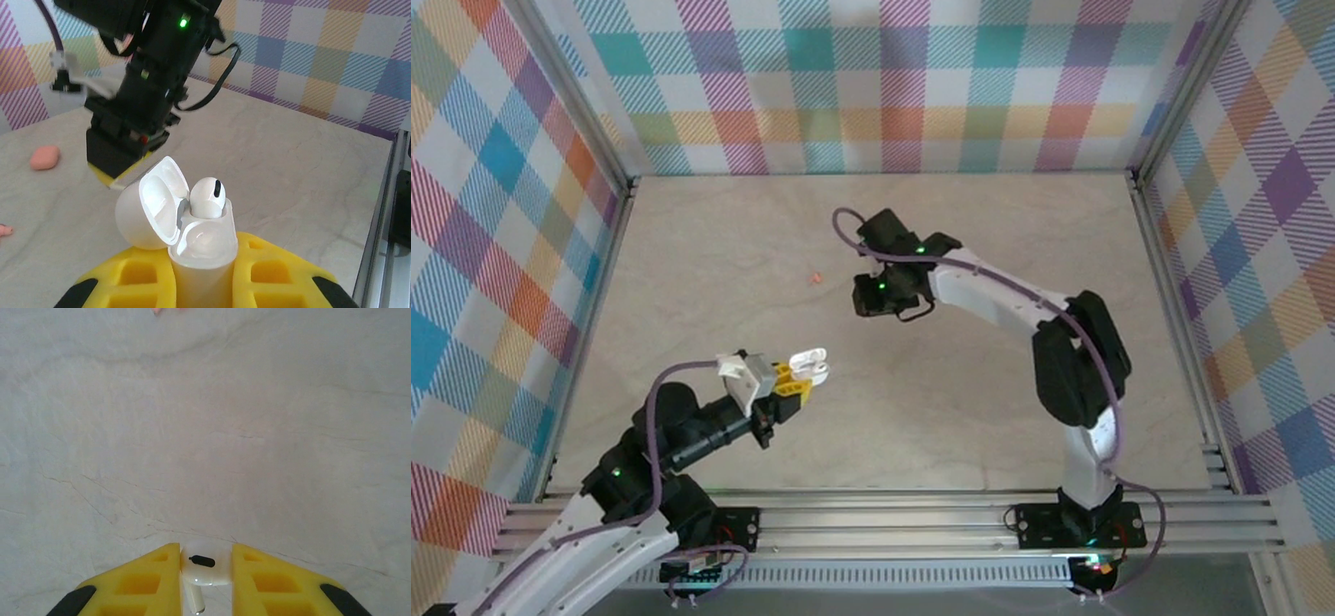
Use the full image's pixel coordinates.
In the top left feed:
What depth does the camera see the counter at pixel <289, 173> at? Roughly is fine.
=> 49 centimetres
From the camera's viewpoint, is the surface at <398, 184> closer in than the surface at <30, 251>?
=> No
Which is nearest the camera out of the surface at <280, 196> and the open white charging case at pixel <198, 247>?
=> The open white charging case at pixel <198, 247>
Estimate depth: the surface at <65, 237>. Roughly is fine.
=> 35 centimetres
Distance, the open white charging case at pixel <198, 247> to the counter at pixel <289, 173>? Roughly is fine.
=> 45 centimetres
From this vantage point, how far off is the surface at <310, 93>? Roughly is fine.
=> 75 centimetres
